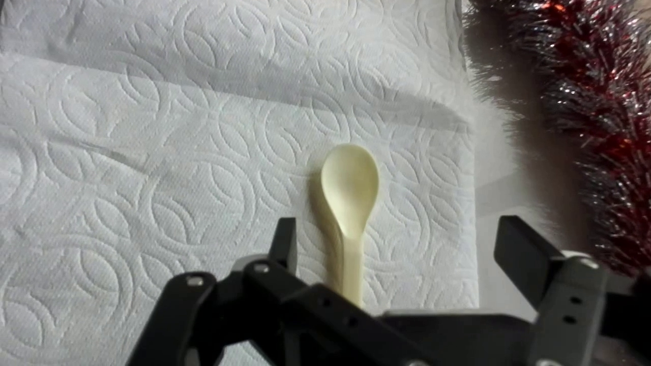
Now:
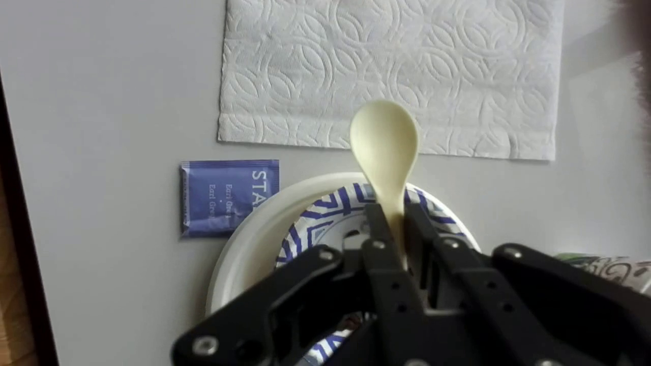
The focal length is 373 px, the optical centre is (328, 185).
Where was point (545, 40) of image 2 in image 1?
[455, 248]
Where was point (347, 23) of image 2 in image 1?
[170, 215]
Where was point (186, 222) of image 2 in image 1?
out of view
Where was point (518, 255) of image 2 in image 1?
on the gripper
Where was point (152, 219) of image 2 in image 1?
out of view
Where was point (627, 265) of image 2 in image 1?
out of view
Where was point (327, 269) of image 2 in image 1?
on the gripper
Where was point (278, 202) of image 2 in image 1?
out of view
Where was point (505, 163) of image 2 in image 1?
out of view
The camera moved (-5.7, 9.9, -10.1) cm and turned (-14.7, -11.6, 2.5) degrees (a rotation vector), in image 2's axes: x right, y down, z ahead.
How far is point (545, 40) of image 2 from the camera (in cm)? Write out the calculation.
Same point in image 1: (455, 248)
Lens distortion: small
With the camera's turn undone = (455, 248) rotated by (14.7, 11.6, -2.5) degrees = (546, 145)
Disparity in y = 145 − 40 = 105 px
Pixels from centre = 145 − 185 = -40 px
Depth = (focal length × move down − pixels from centre × move ahead) / disparity = (373 × 9.9 − (-40) × (-10.1)) / 105 = (3692.7 − 404) / 105 = 3288.7 / 105 = 31.3 cm
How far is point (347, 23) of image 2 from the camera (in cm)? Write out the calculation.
Same point in image 1: (170, 215)
Lens distortion: small
With the camera's turn undone = (170, 215) rotated by (14.7, 11.6, -2.5) degrees = (252, 124)
Disparity in y = 124 − 23 = 101 px
Pixels from centre = 124 − 185 = -61 px
Depth = (focal length × move down − pixels from centre × move ahead) / disparity = (373 × 9.9 − (-61) × (-10.1)) / 101 = (3692.7 − 616.1) / 101 = 3076.6 / 101 = 30.5 cm
